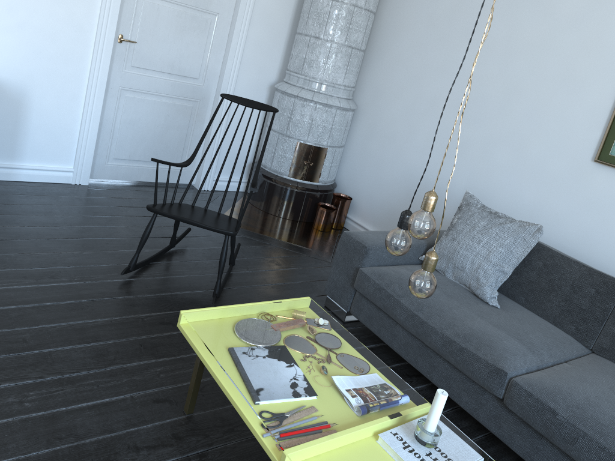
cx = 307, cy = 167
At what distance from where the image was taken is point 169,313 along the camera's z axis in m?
2.62

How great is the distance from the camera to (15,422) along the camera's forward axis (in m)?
1.75

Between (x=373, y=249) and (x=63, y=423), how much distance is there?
1678 mm

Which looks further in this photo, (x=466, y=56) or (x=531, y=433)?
(x=466, y=56)

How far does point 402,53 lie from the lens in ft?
14.1

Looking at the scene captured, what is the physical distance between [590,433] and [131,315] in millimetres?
1969

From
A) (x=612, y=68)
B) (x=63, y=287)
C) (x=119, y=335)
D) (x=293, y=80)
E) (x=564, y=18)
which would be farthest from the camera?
(x=293, y=80)

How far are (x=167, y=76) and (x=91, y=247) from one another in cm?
165

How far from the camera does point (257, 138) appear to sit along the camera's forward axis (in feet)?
15.8

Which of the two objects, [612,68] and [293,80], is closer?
[612,68]

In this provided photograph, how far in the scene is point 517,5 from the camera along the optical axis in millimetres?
3533

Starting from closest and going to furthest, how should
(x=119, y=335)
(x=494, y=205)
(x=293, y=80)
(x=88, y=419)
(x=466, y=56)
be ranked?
(x=88, y=419) < (x=119, y=335) < (x=494, y=205) < (x=466, y=56) < (x=293, y=80)

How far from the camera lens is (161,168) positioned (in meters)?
4.43

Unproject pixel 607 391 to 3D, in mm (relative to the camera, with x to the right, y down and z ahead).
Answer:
(1234, 923, 2176)

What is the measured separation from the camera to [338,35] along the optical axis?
4208 mm

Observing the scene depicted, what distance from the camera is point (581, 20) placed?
3197mm

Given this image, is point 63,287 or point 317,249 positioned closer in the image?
point 63,287

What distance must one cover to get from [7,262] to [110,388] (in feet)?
3.56

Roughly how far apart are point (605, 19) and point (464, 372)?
2.19 meters

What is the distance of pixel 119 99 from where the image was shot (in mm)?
4036

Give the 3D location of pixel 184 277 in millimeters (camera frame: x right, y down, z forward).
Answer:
(-704, 625, 3015)

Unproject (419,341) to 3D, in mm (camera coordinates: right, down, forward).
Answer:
(539, 840, 2547)

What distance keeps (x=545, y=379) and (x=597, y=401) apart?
0.65 feet
